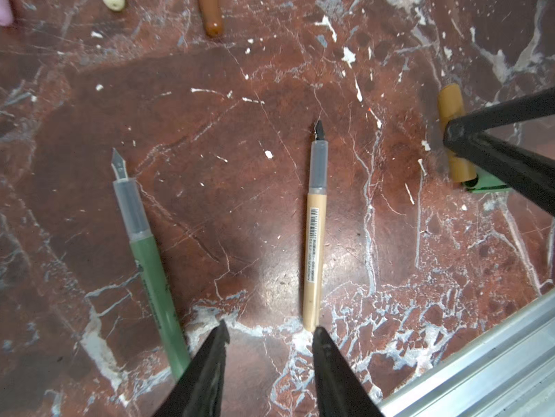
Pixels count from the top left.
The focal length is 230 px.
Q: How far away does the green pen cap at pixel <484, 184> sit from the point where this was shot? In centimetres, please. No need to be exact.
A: It's about 18 centimetres away.
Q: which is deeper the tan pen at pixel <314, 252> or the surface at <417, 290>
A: The surface at <417, 290> is further.
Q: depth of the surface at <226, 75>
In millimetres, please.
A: Looks like 138 millimetres.
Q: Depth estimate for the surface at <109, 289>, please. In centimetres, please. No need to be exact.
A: Close to 13 centimetres.
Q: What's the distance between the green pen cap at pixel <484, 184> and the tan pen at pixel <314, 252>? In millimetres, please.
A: About 139 millimetres, straight-line.
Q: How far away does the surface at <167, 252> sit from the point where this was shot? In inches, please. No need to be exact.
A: 5 inches.
